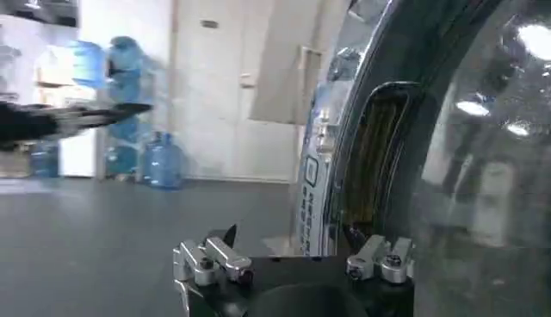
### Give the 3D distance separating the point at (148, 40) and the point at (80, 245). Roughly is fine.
6 ft

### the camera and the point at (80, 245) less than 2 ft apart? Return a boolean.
false

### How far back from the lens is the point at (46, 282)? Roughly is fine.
3 ft

